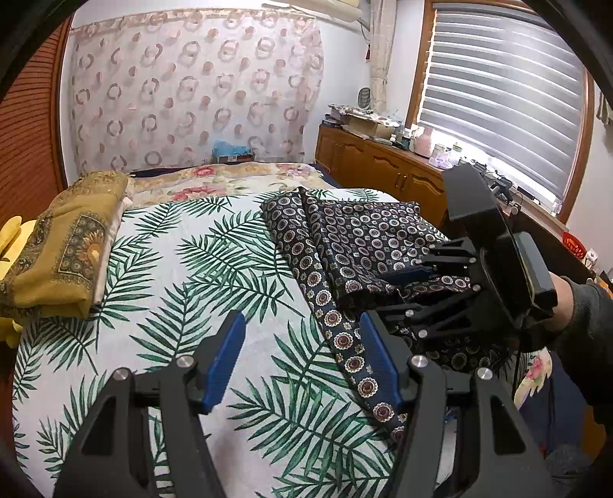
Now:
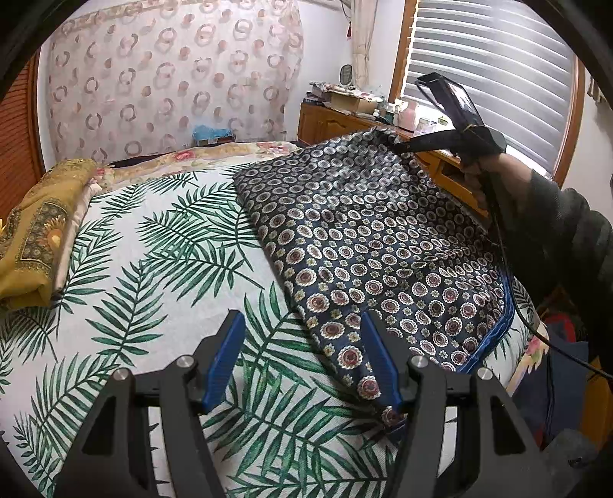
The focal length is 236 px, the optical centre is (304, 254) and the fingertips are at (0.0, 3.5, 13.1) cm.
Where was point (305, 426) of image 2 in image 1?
[341, 433]
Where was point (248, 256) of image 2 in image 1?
[288, 286]
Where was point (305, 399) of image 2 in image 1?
[341, 411]
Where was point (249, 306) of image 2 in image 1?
[293, 332]
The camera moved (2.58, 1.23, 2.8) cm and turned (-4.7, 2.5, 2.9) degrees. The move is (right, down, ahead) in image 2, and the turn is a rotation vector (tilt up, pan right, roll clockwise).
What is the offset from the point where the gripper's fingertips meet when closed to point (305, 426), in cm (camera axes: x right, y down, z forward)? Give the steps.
Match in image 1: (341, 433)
Lens distortion: too large to triangulate
Estimated depth ~ 11.2 cm
Right of the camera ~ 0.1 cm
Down from the camera ~ 10.2 cm
Offset = (right, down, depth) - fingertips = (0.1, 10.2, 11.2) - (0.0, 3.5, 13.1) = (0.1, 6.7, -1.9) cm
Between the fingers? no
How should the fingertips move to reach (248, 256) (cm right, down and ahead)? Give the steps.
Match in image 1: (288, 286)
Lens distortion: small
With the camera's turn undone = (288, 286) rotated by (4.7, -2.5, -2.9) degrees = (279, 268)
Parallax in x = 279 - 248 = 31 px
Pixels from centre = 279 - 304 = -25 px
Depth = (focal length * move right - pixels from centre * move ahead) / parallax = (236 * 2.58 - (-25) * 2.8) / 31 = (608.88 - (-70)) / 31 = 678.88 / 31 = 21.9 cm
Right of the camera ~ -5.3 cm
Down from the camera ~ 0.3 cm
Offset = (right, down, depth) - fingertips = (-5.3, 0.3, 21.9) - (0.0, 3.5, 13.1) = (-5.3, -3.2, 8.8) cm
Between the fingers? no
